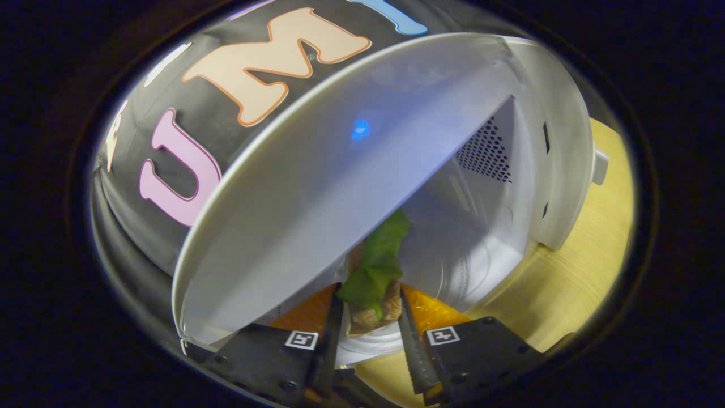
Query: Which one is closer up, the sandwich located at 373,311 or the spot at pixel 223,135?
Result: sandwich located at 373,311
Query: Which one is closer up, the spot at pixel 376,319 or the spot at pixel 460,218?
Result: spot at pixel 376,319
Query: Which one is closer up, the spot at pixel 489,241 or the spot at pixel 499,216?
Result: spot at pixel 499,216
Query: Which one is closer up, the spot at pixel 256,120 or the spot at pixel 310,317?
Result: spot at pixel 310,317
